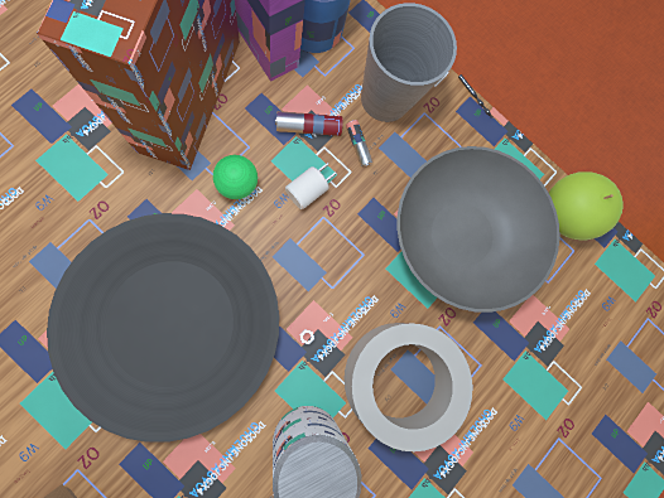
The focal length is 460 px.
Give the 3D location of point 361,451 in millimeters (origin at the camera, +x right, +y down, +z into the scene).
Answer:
(29, 202, 462)

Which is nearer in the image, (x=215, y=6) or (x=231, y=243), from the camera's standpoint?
(x=215, y=6)

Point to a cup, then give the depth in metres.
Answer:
(407, 56), 0.483 metres

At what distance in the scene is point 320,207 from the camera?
493mm

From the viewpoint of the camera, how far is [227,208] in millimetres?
480

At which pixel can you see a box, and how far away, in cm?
(148, 37), 28.9 cm

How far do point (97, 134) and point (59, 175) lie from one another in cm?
5.7

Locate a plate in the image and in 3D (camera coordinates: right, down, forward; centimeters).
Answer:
(163, 327), at (-16.6, 7.7, 45.2)

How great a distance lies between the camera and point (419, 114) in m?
0.52

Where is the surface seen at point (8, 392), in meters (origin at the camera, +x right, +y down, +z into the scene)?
(-0.305, 0.136, 0.430)

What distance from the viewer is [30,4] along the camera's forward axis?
0.49 meters

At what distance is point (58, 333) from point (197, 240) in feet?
0.50

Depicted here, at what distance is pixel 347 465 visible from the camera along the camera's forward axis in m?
0.34

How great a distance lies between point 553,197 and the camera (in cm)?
48.6

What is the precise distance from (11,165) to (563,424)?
62.8cm

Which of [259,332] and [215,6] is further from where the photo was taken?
[259,332]

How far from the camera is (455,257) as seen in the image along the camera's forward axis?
499mm

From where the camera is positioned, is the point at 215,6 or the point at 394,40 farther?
the point at 394,40

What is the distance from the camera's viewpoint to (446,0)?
154.7 centimetres

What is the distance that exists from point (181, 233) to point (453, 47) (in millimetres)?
313
